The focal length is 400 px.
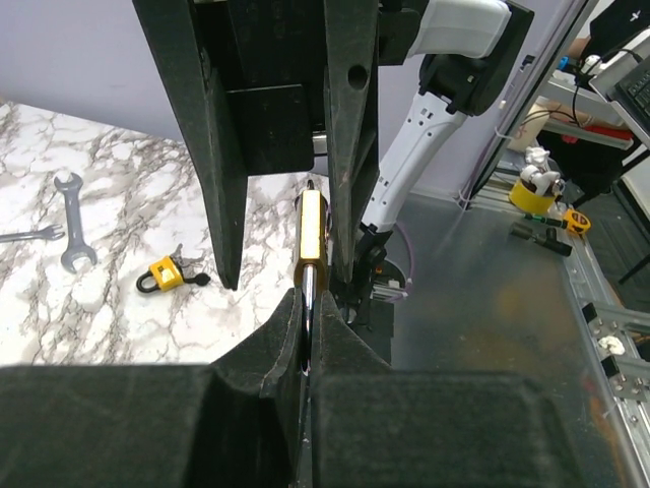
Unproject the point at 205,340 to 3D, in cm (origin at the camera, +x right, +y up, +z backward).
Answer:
(-17.8, -13.3, -57.9)

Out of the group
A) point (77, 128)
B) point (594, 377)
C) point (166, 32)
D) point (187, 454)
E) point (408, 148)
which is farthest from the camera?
point (77, 128)

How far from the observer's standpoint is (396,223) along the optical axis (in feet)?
2.693

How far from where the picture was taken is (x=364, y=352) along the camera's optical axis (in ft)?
0.288

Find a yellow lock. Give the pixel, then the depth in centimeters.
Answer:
[163, 275], 61.0 centimeters

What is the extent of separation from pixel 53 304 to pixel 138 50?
49.6 centimetres

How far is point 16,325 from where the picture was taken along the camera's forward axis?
1.763 ft

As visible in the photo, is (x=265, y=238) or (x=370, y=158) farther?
(x=265, y=238)

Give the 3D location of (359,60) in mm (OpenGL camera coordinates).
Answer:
(12, 73, -154)

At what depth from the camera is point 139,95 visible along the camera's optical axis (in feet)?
2.685

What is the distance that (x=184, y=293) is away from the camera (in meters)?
0.621

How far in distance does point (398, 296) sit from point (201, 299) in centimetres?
33.0

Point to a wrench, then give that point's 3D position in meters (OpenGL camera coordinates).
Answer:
(71,219), at (-0.433, 0.050, -0.666)

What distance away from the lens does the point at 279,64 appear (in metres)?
0.178

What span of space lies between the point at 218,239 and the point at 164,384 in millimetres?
131

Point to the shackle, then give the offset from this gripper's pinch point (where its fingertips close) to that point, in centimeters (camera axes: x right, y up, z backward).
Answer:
(305, 297), offset (-0.1, 0.2, 1.4)

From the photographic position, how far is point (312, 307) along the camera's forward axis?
0.415ft

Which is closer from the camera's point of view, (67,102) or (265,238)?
(265,238)

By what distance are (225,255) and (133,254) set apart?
560mm

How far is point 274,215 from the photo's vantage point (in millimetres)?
768
